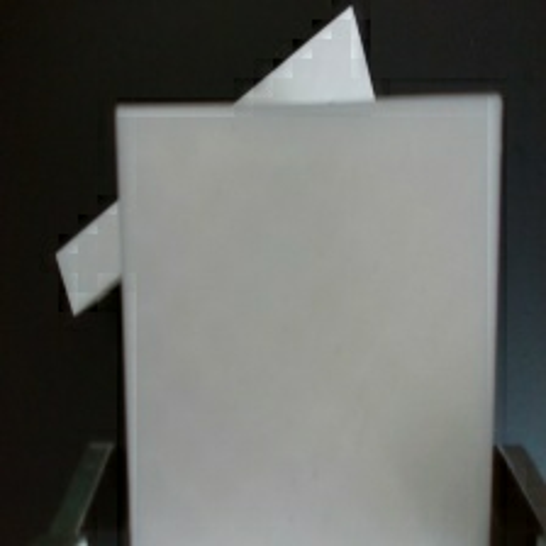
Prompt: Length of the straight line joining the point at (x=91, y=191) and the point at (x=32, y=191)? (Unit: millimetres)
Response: approx 35 millimetres

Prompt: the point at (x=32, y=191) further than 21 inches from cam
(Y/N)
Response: N

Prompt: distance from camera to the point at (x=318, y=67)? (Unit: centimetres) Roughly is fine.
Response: Roughly 20 centimetres.

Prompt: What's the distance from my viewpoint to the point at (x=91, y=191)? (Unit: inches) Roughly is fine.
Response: Depth: 9 inches.

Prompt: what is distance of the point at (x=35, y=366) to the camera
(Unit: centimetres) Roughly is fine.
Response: Close to 24 centimetres.

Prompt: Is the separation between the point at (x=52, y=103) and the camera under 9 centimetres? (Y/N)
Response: N

